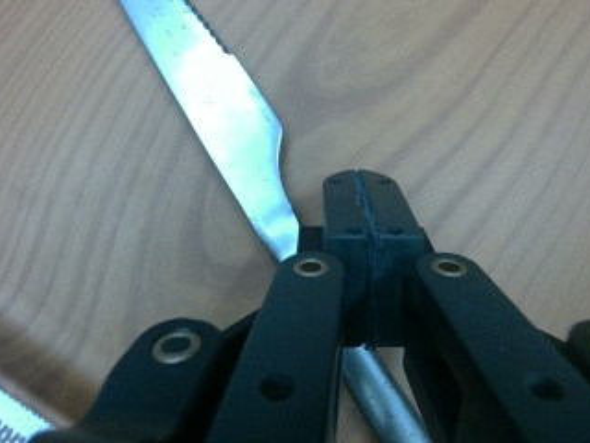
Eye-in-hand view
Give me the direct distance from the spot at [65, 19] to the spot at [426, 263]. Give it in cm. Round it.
About 12 centimeters, straight-line.
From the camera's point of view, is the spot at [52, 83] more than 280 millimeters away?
Nope
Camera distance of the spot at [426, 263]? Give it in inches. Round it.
It's roughly 3 inches from the lens.
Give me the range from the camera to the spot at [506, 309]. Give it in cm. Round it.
I'd say 6 centimeters.
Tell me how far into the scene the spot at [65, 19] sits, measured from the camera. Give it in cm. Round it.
12 centimeters or so.
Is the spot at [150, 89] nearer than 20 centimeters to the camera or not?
Yep
